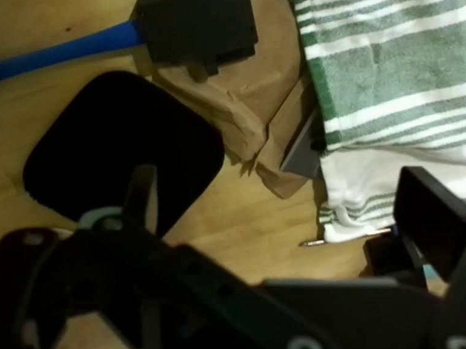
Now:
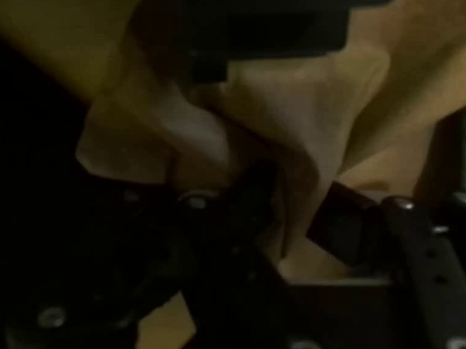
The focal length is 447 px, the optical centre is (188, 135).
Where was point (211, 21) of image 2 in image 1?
[211, 59]
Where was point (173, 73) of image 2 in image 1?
[200, 77]
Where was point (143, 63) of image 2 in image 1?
[189, 76]
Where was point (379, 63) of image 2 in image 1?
[271, 57]
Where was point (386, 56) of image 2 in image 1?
[273, 54]
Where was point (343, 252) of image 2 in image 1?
on the gripper
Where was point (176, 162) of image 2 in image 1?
[208, 110]
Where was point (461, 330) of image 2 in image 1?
on the gripper
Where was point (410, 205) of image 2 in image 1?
on the gripper
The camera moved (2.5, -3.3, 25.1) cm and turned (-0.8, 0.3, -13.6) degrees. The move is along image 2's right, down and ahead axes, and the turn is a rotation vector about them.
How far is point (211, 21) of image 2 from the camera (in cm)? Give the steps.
Same point in image 1: (211, 59)
Lens distortion: small
Corrected for the turn = (211, 59) rotated by (0.8, -0.3, 13.6) degrees = (227, 60)
Parallax in y = 60 - 21 = 39 px
Pixels from centre = 60 - 135 = -75 px
Depth = (focal length × move down - pixels from centre × move ahead) / parallax = (447 × (-3.3) - (-75) × 25.1) / 39 = (-1475.1 - (-1882.5)) / 39 = 407.4 / 39 = 10.4 cm
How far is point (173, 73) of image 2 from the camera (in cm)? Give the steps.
Same point in image 1: (200, 77)
Lens distortion: small
Corrected for the turn = (200, 77) rotated by (0.8, -0.3, 13.6) degrees = (212, 75)
Parallax in x = 212 - 173 = 39 px
Pixels from centre = 212 - 188 = 24 px
Depth = (focal length × move right - pixels from centre × move ahead) / parallax = (447 × 2.5 - 24 × 25.1) / 39 = (1117.5 - 602.4) / 39 = 515.1 / 39 = 13.2 cm
